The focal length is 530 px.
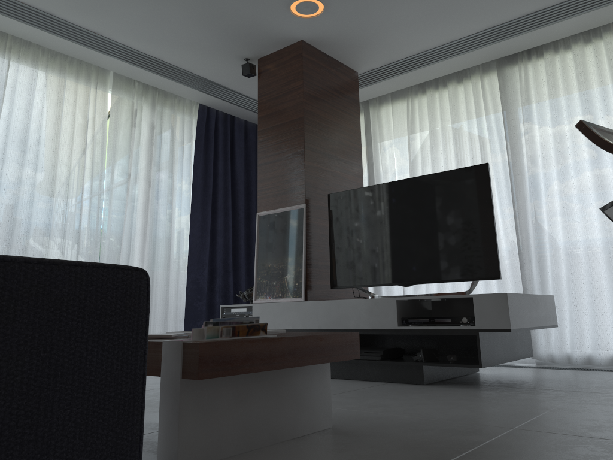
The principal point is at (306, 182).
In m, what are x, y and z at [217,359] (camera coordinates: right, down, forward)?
(-0.26, 0.51, 1.53)

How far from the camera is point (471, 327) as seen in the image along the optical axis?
291 cm

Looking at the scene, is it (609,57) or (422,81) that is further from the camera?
(422,81)

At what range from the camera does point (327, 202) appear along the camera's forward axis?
413cm

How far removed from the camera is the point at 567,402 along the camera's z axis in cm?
242

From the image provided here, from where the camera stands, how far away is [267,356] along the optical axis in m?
1.68

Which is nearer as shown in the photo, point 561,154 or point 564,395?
point 564,395

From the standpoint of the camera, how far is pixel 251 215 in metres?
5.79

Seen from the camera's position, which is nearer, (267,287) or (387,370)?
(387,370)

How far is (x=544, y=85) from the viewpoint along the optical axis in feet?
14.6

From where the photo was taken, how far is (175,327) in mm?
4829

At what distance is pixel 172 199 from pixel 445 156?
259 cm

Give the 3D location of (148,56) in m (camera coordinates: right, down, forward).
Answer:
(-1.33, -1.06, 4.44)

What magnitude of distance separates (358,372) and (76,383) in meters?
2.80

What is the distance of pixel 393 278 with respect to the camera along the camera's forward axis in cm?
350

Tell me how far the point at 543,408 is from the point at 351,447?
1079 millimetres

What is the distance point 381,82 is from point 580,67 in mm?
1692

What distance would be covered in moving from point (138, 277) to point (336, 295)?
3207mm

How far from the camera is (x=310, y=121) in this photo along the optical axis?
163 inches

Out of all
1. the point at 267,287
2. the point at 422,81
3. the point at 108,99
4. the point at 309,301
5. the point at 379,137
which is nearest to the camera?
the point at 309,301

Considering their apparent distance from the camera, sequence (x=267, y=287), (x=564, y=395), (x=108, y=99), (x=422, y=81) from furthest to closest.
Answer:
(x=422, y=81) > (x=108, y=99) > (x=267, y=287) > (x=564, y=395)

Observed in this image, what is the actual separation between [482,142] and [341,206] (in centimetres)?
160

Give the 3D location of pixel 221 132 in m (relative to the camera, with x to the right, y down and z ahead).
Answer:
(-0.91, -0.54, 5.69)
